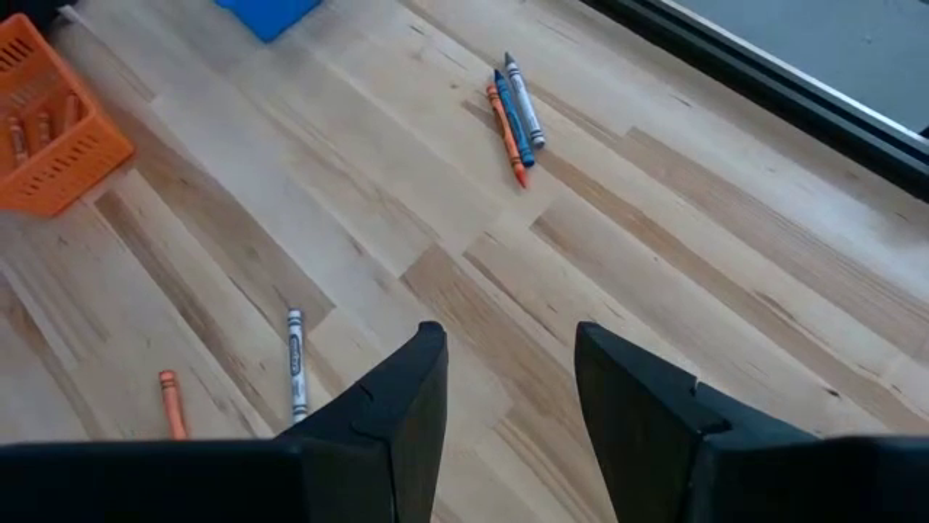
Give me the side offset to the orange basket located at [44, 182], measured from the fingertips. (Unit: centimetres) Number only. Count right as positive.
-35
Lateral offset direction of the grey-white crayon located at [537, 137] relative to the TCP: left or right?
right
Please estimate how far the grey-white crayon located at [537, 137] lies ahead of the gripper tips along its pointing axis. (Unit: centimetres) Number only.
27
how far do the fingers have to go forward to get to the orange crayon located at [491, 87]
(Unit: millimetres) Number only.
302
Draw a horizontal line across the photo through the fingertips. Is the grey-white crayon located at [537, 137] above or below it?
Above
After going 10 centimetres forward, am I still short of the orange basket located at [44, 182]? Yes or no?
Yes
